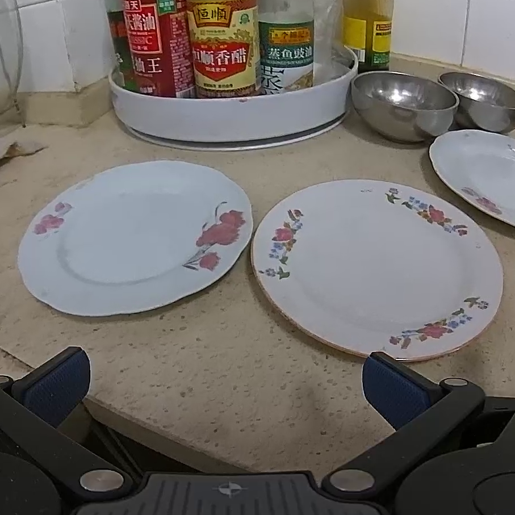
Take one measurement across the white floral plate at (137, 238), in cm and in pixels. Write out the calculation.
Physical span ≈ 17.2 cm
Opposite edges: (22, 275), (248, 200)
Apparent span = sqrt((248 - 22)^2 + (275 - 200)^2) = 238 px
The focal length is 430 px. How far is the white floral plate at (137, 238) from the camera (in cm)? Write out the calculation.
Distance from the camera = focal length * physical span / apparent span = 430 * 17.2 / 238 = 31.1 cm
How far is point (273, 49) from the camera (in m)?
0.36
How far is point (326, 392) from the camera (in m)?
0.21
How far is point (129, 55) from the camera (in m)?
0.40
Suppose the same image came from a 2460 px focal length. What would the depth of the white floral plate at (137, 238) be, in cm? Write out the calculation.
Distance from the camera = focal length * physical span / apparent span = 2460 * 17.2 / 238 = 177.8 cm
